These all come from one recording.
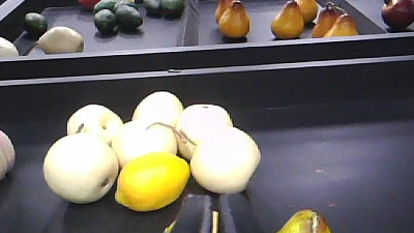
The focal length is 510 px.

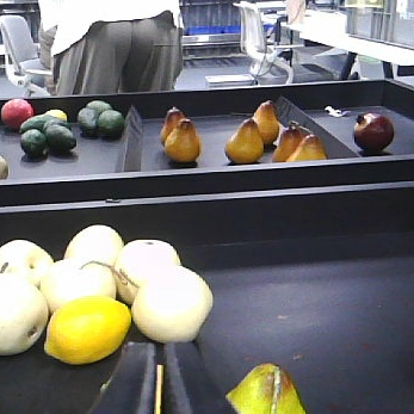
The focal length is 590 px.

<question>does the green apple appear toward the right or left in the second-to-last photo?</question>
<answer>left</answer>
